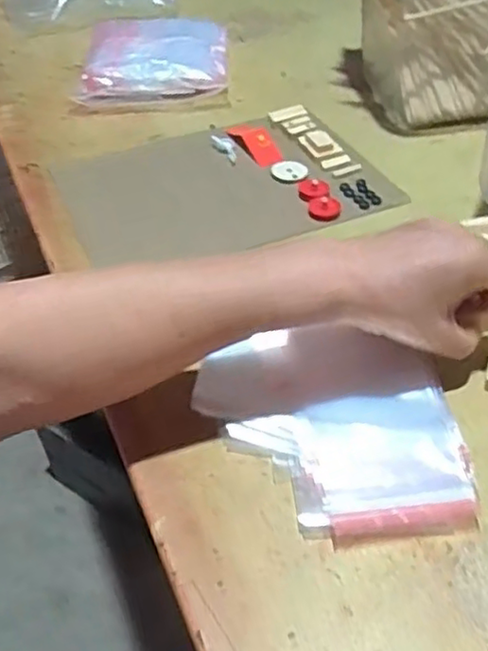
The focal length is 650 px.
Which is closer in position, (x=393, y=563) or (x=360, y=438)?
(x=393, y=563)

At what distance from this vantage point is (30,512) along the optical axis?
1.220 metres

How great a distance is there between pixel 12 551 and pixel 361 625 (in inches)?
40.54

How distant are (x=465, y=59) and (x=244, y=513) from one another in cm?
54.0

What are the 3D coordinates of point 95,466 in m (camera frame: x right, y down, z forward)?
(-0.257, 0.248, 1.155)

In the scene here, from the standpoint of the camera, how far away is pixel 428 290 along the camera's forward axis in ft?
1.209

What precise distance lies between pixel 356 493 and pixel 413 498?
0.032 meters

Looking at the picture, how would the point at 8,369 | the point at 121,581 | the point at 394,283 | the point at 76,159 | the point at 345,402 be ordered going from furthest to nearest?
the point at 121,581
the point at 76,159
the point at 345,402
the point at 394,283
the point at 8,369

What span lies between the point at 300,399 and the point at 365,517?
3.76 inches

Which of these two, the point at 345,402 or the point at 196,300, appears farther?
the point at 345,402

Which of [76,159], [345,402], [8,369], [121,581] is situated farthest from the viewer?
[121,581]

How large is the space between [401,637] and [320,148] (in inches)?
18.18

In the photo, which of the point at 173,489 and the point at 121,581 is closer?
the point at 173,489

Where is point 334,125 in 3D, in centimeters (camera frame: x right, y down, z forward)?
(9.7, -21.2, 69.5)

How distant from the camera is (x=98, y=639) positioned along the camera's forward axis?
3.411 feet

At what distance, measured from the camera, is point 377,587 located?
0.329 meters

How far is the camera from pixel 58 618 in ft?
3.516

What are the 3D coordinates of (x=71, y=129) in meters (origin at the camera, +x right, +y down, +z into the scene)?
(-0.184, -0.210, 0.720)

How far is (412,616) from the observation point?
1.040 ft

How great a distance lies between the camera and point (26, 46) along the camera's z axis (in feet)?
2.928

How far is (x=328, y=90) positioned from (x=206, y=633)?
63.4 cm

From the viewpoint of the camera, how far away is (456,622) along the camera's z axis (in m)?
0.313

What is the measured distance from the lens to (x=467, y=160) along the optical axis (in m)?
0.629
